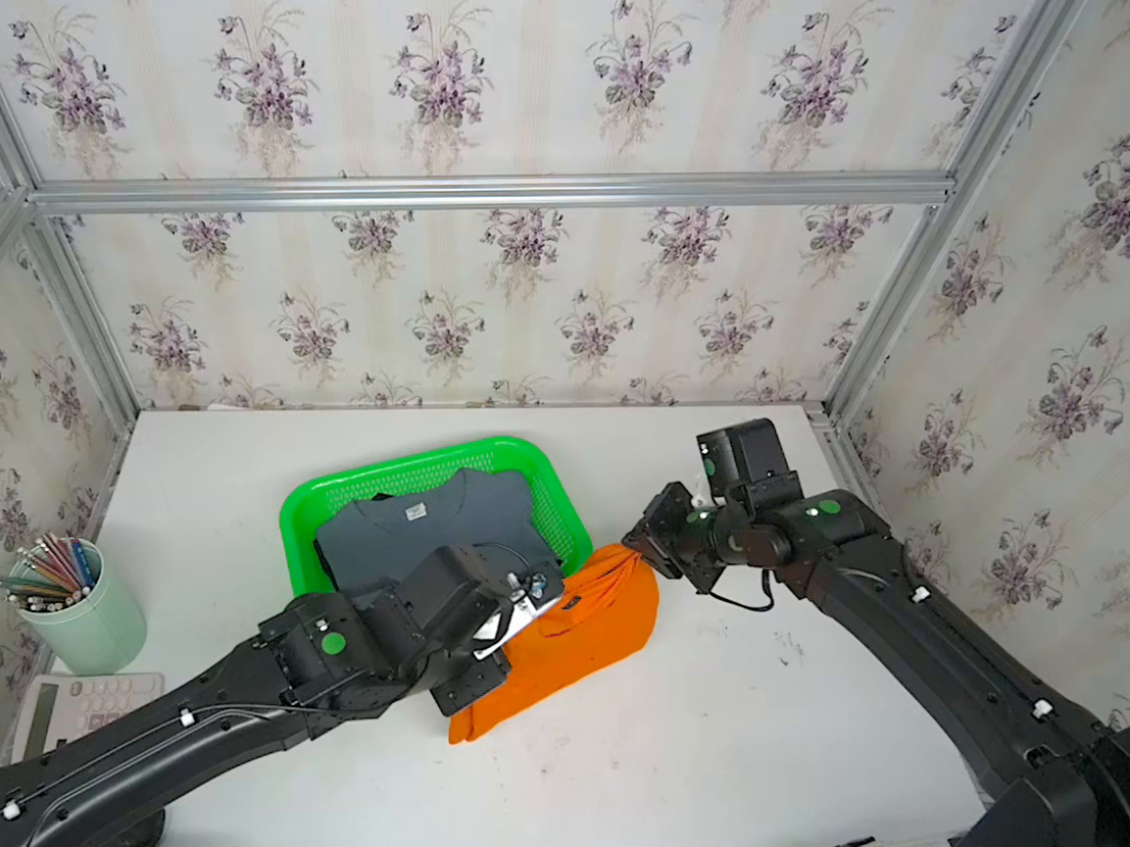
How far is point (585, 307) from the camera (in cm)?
113.9
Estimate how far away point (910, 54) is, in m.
0.866
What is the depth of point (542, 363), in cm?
121.3
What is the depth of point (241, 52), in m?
0.863
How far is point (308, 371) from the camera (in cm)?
122.0
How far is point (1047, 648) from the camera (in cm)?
85.9
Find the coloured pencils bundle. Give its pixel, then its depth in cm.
(58, 573), 88.3 cm
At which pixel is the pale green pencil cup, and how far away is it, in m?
(64, 588), 0.892 m
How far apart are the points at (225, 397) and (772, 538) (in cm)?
94.4
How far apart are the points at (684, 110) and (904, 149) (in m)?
0.293
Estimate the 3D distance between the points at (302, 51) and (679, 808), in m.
0.977
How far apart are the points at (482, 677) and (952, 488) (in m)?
0.788
